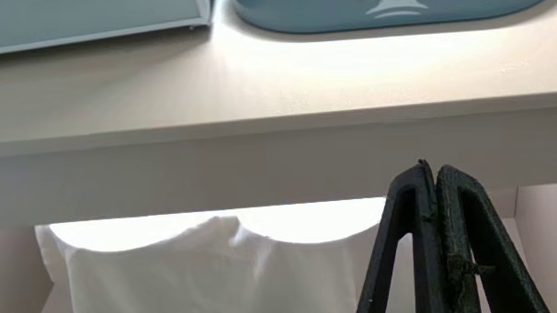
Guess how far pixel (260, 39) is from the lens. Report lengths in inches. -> Approx. 23.3 inches
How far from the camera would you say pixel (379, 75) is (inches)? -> Approx. 20.0 inches
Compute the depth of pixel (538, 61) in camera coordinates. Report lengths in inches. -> Approx. 18.8 inches
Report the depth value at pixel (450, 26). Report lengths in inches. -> Approx. 21.8 inches
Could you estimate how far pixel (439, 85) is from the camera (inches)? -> Approx. 18.8 inches
